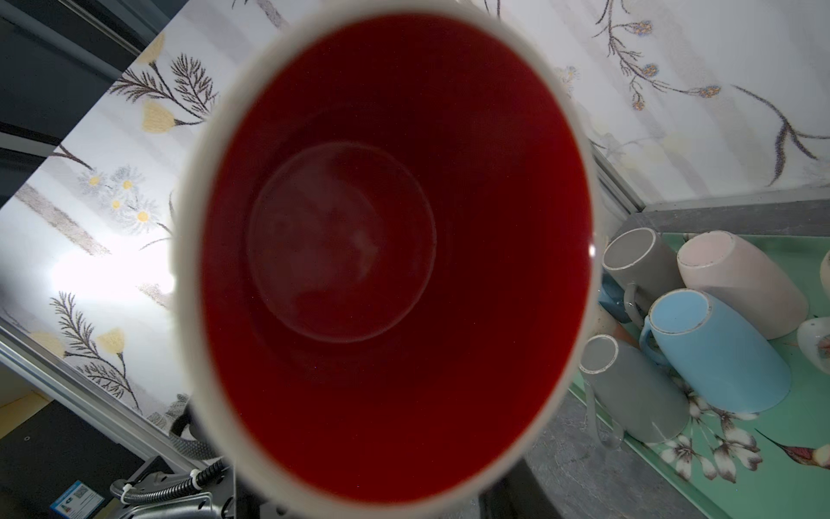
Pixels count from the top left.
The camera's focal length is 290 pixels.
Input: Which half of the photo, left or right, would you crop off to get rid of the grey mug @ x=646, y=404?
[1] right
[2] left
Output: [1] right
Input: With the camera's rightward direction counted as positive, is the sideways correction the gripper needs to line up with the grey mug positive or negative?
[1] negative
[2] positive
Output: [2] positive
